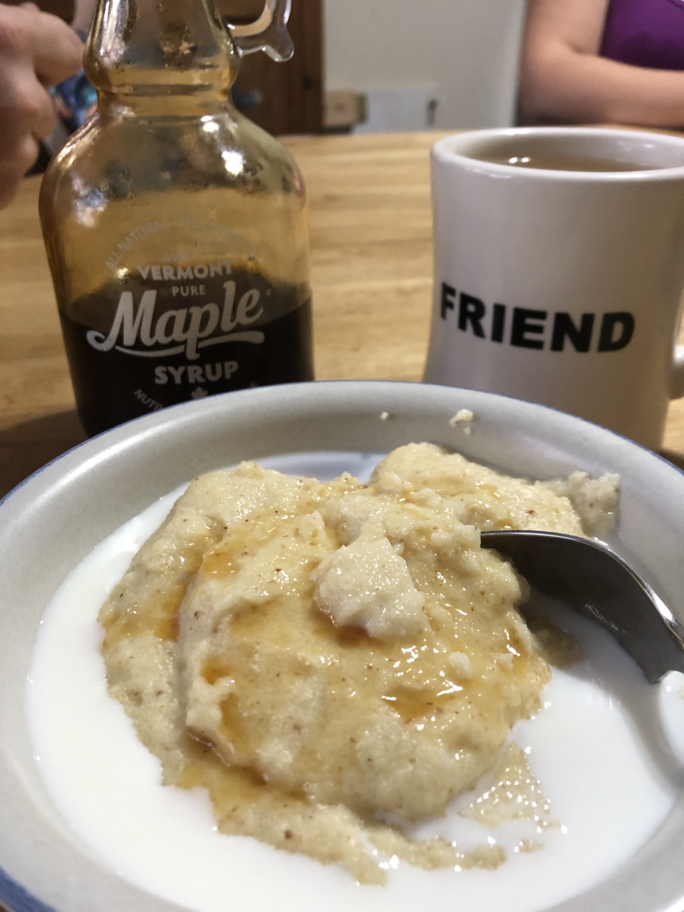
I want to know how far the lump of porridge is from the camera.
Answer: I'd say 0.256 meters.
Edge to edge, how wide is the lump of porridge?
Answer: About 0.115 meters, judging by the image.
